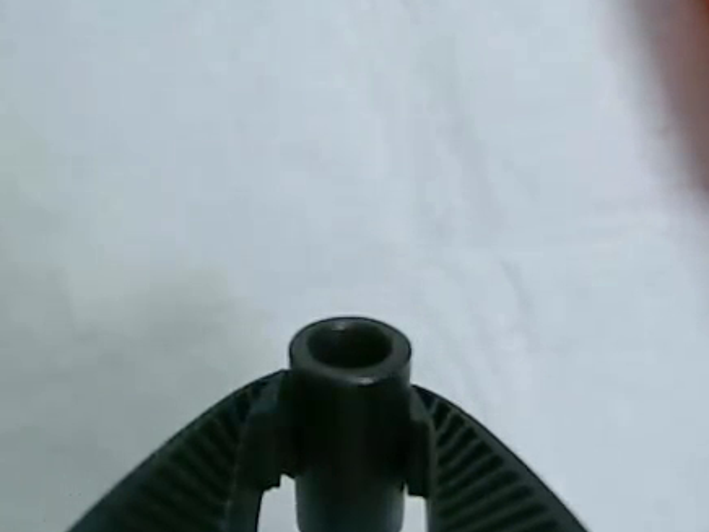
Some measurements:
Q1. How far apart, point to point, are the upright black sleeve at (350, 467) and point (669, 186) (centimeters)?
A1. 12.5 centimeters

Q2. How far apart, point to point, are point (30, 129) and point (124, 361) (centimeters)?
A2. 7.2 centimeters

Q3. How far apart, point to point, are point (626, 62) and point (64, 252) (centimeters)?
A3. 16.3 centimeters

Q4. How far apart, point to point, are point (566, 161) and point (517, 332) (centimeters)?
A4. 4.8 centimeters

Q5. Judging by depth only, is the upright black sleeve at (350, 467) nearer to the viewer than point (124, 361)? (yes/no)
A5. yes

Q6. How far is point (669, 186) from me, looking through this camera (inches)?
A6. 7.7 inches

